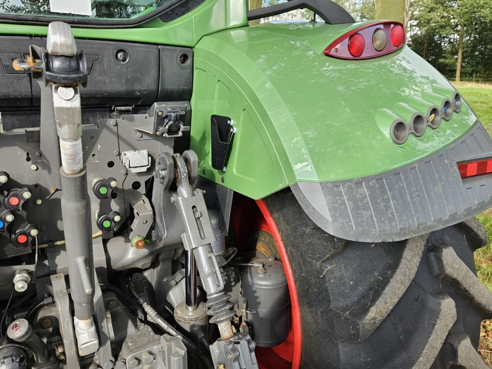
How broad is the metal canister seen at (266, 302)?
0.14 meters.
What's the depth to the tail light lens seen at (368, 41)?
1.71 meters.
Please tell me how long the metal canister seen at (266, 302) is.
0.28 meters.
